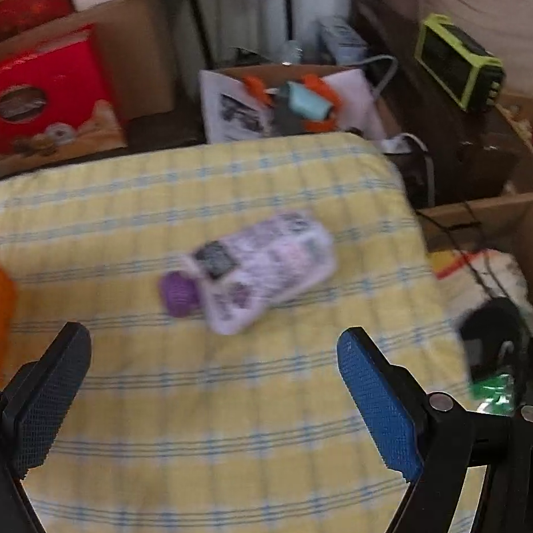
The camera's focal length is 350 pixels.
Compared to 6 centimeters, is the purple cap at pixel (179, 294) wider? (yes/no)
No.

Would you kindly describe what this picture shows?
A gripper with two dark, blue-padded fingers is held above a yellow and blue checked cloth with a pale, purple-capped package lying on it, while boxes and assorted items sit around the edges.

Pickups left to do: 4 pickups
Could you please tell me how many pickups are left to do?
4 pickups

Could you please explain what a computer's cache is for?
A cache keeps frequently used data close at hand so that it can be accessed more quickly.

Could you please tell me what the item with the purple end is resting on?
It is resting on a yellow checked cloth.

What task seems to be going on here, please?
Possibly reaching to pick up a package

